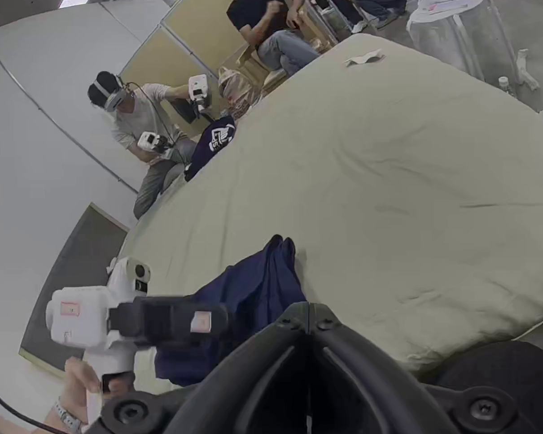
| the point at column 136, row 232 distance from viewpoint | 153 centimeters |
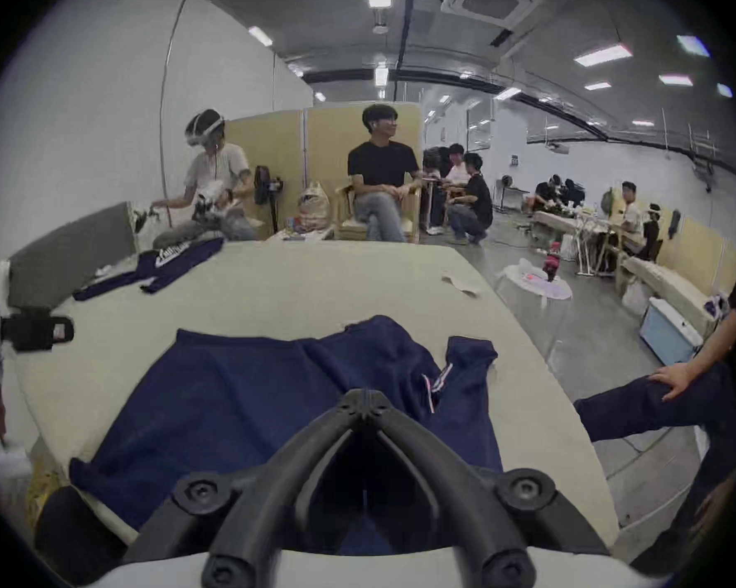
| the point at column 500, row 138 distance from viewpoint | 561 centimeters |
